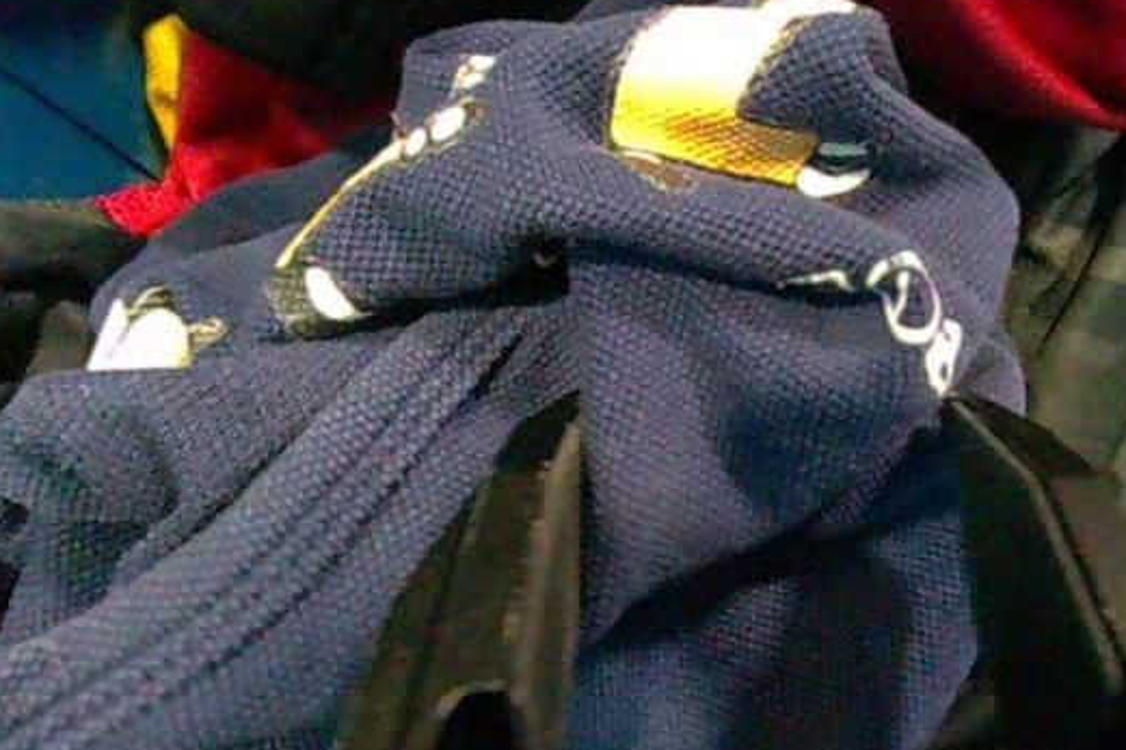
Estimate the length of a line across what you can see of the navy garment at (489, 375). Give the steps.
Physical size ≈ 12.7 cm
Edge pixels: (55, 375), (1019, 375)
Apparent size = 1019 - 55 = 964 px
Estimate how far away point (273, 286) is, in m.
0.115
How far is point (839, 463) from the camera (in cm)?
10.3
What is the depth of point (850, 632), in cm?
11.8
